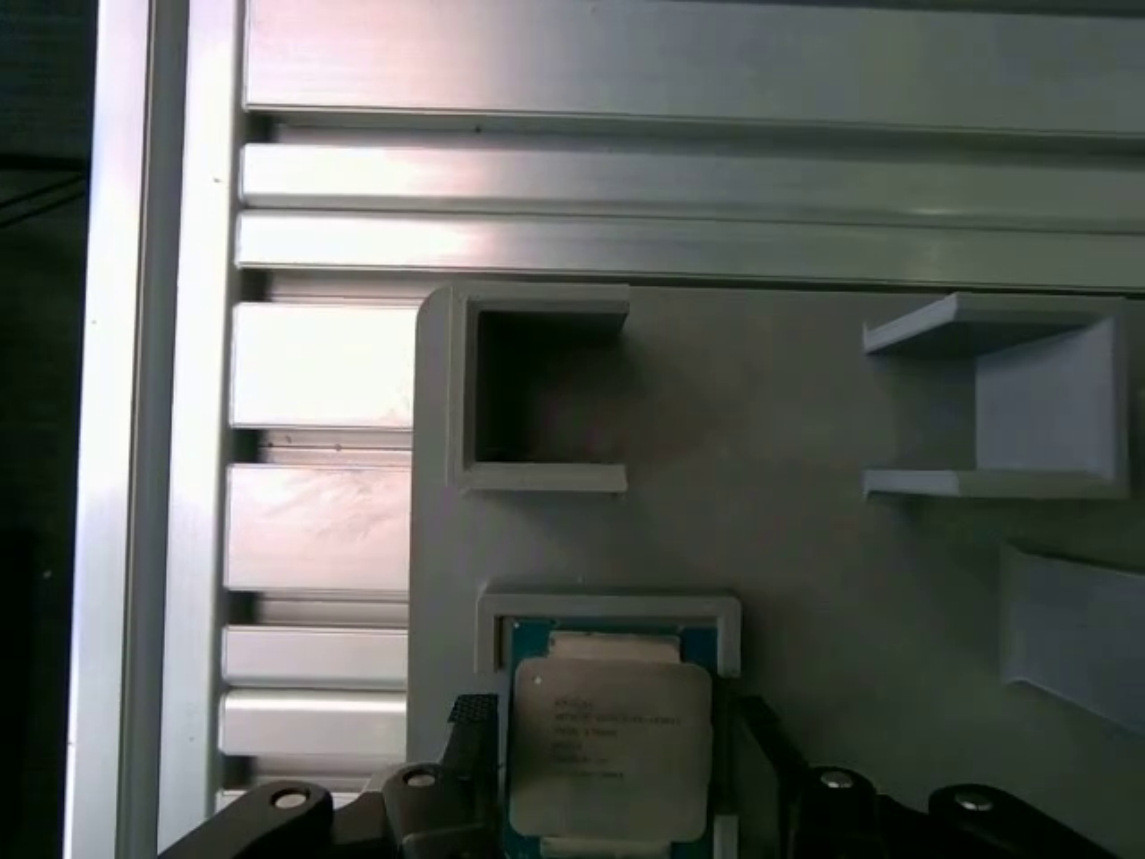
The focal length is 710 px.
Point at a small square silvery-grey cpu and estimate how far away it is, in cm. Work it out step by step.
Position in the image: (610, 747)
Opposite edges: (510, 746), (710, 753)
Span in pixels = √((710 − 510)² + (753 − 746)²) = 200 px
Real span ≈ 4.3 cm
Distance = focal length × real span / span in pixels = 710 × 4.3 / 200 = 15.3 cm
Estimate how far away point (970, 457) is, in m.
0.170
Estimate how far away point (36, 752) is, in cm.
98.9
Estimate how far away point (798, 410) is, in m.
0.170
